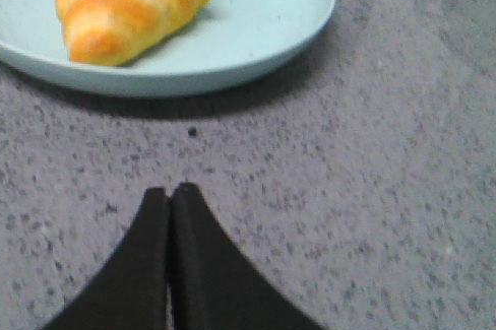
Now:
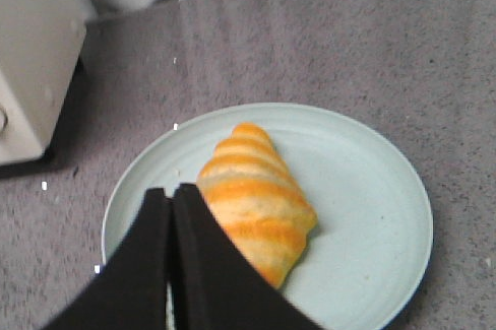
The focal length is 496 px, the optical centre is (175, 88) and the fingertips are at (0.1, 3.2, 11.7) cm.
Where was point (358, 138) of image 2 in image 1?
out of view
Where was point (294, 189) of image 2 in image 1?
out of view
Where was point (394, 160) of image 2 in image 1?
out of view
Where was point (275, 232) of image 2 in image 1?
out of view
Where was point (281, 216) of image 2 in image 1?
out of view
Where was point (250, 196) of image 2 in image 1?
out of view
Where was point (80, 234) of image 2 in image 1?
out of view
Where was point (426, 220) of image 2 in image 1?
[325, 10]
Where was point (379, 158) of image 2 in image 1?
out of view
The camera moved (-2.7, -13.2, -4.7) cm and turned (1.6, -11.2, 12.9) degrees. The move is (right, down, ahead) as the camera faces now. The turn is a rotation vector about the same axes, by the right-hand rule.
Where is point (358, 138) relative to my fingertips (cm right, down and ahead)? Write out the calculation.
Same point in image 1: out of view, so can't triangulate
Depth ≈ 35.1 cm
Right of the camera ≈ 12.8 cm
Down from the camera ≈ 3.6 cm
Offset = (right, down, depth) - fingertips = (12.8, 3.6, 35.1) - (0.1, 3.2, 11.7) = (12.7, 0.4, 23.4) cm
Between the fingers? no
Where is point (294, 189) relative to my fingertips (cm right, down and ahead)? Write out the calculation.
Same point in image 1: out of view, so can't triangulate
Depth ≈ 30.5 cm
Right of the camera = (x - centre x) × depth / focal length = (294 - 175) × 30.5 / 496 = 7.3 cm
Down from the camera = (y - centre y) × depth / focal length = (189 - 88) × 30.5 / 496 = 6.2 cm
Offset = (right, down, depth) - fingertips = (7.3, 6.2, 30.5) - (0.1, 3.2, 11.7) = (7.2, 3.0, 18.8) cm
Between the fingers? no
